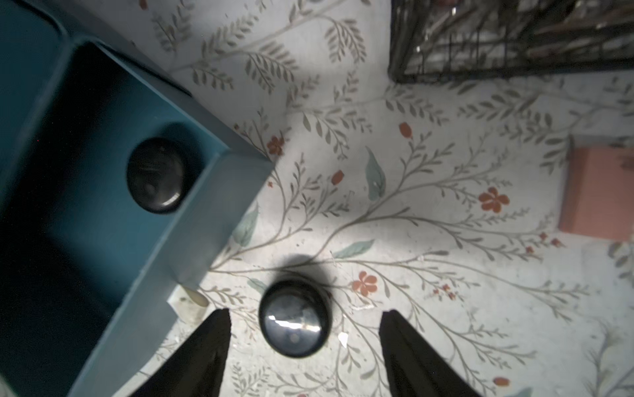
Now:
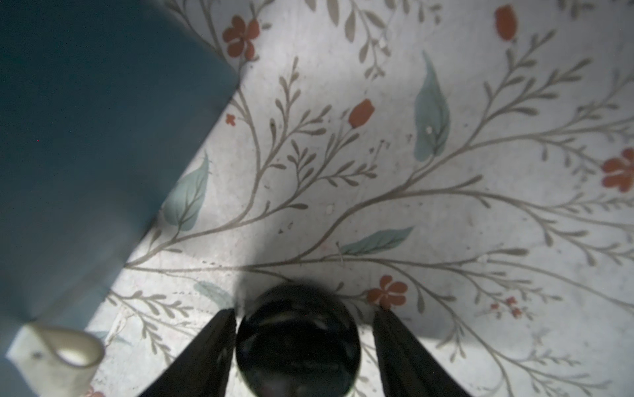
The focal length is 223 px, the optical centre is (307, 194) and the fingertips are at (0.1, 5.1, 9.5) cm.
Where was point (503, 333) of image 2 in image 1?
[446, 312]
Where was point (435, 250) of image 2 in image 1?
[390, 253]
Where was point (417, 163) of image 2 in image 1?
[371, 202]
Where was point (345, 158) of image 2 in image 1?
[331, 201]
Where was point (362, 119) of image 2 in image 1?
[338, 180]
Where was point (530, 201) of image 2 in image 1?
[442, 221]
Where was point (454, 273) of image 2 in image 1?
[405, 268]
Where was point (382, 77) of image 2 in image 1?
[346, 159]
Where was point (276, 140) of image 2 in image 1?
[293, 193]
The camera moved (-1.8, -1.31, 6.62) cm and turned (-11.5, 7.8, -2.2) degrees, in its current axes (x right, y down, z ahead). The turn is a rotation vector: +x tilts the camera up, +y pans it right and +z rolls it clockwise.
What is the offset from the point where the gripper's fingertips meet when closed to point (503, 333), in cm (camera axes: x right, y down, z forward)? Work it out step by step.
In image 1: (446, 312)
Lens distortion: small
Corrected for the turn = (446, 312) rotated by (11.5, -7.8, 2.2) degrees = (395, 258)
Parallax in x = 395 - 503 = -108 px
Pixels from centre = 395 - 307 = 88 px
Depth = (focal length * move right - pixels from centre * move ahead) / parallax = (223 * (-1.8) - 88 * 6.62) / (-108) = (-401.4 - 582.56) / (-108) = -983.96 / (-108) = 9.1 cm
Right of the camera: about 8.0 cm
Down from the camera: about 5.3 cm
Offset = (right, down, depth) - fingertips = (8.0, 5.3, 9.1) - (0.1, 5.1, 9.5) = (7.9, 0.2, -0.4) cm
Is that point where the fingertips would close? no
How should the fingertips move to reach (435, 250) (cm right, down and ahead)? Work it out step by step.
In image 1: (390, 253)
Lens distortion: small
Corrected for the turn = (390, 253) rotated by (11.5, -7.8, 2.2) degrees = (353, 208)
Parallax in x = 353 - 435 = -82 px
Pixels from centre = 353 - 307 = 46 px
Depth = (focal length * move right - pixels from centre * move ahead) / parallax = (223 * (-1.8) - 46 * 6.62) / (-82) = (-401.4 - 304.52) / (-82) = -705.92 / (-82) = 8.6 cm
Right of the camera: about 5.0 cm
Down from the camera: about 2.0 cm
Offset = (right, down, depth) - fingertips = (5.0, 2.0, 8.6) - (0.1, 5.1, 9.5) = (4.9, -3.1, -0.9) cm
Is that point where the fingertips would close? no
